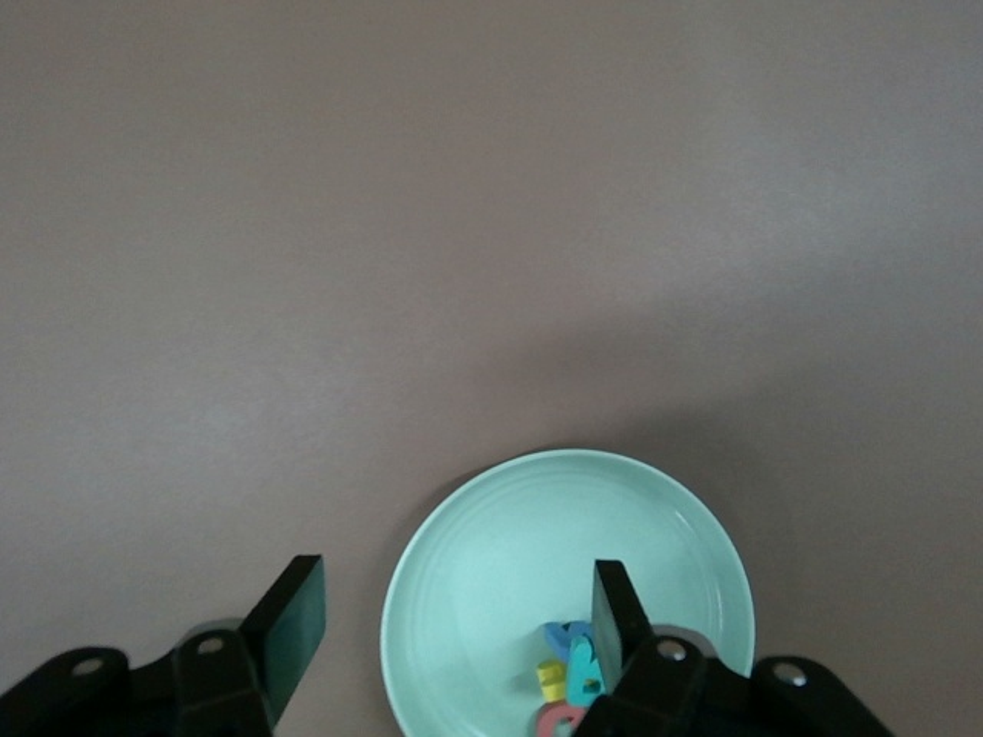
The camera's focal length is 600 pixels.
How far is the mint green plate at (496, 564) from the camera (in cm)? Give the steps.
Real size ≈ 19.1 cm
Edges: (381, 637), (728, 538)
Apparent size = √((728 - 381)² + (637 - 538)²) = 361 px
Distance = focal length · real size / apparent size = 600 · 19.1 / 361 = 31.7 cm
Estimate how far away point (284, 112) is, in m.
0.334
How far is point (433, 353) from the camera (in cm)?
33.9
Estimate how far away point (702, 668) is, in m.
0.107
